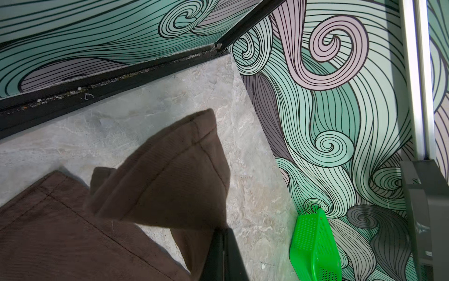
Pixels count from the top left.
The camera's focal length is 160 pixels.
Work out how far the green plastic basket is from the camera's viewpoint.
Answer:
The camera is 0.534 m from the green plastic basket.
